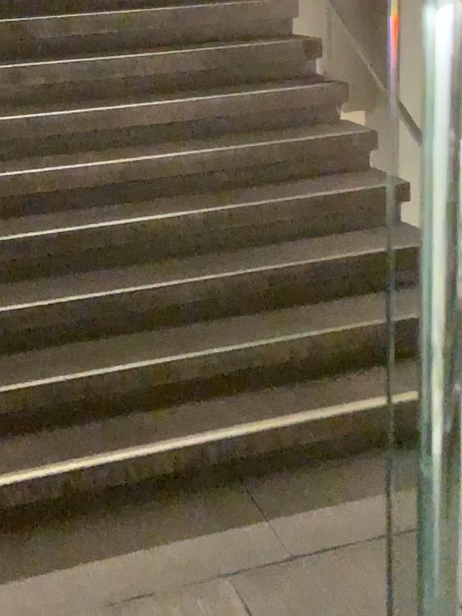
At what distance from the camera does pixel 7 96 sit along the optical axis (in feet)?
13.2

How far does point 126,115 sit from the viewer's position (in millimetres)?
4015

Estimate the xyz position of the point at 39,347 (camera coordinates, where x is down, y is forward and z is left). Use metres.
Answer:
(0.13, 3.21, 0.64)

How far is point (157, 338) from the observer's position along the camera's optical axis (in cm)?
325

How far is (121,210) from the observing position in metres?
3.65

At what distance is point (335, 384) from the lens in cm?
321

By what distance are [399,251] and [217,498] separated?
1253 millimetres

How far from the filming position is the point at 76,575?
255cm

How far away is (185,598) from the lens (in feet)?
8.03

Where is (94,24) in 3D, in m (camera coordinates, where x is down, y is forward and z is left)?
(-1.30, 4.46, 0.62)

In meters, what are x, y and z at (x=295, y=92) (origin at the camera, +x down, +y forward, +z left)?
(-0.95, 4.30, -0.28)

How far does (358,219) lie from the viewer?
3722mm

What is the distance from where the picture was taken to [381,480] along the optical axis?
9.53 feet
